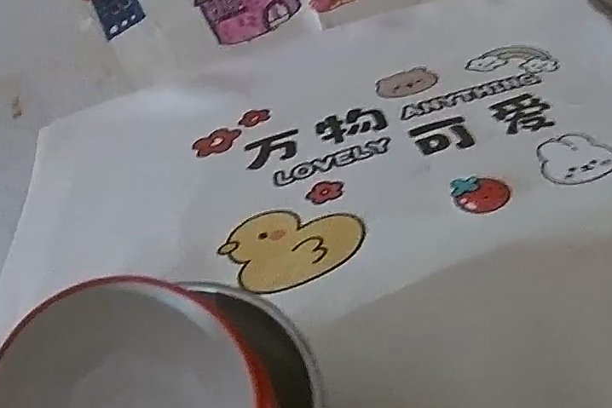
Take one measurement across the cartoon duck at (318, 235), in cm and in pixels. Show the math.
Physical size ~ 6.4 cm
Opposite edges: (237, 263), (363, 221)
Size in the image = sqrt((363 - 237)**2 + (263 - 221)**2) = 133 px
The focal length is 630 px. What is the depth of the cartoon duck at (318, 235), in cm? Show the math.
Depth = focal length * physical size / size in the image = 630 * 6.4 / 133 = 30.3 cm
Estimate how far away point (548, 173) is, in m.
0.295
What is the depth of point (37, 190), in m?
0.421
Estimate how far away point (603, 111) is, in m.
0.319
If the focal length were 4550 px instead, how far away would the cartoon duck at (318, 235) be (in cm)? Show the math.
Depth = focal length * physical size / size in the image = 4550 * 6.4 / 133 = 218.9 cm
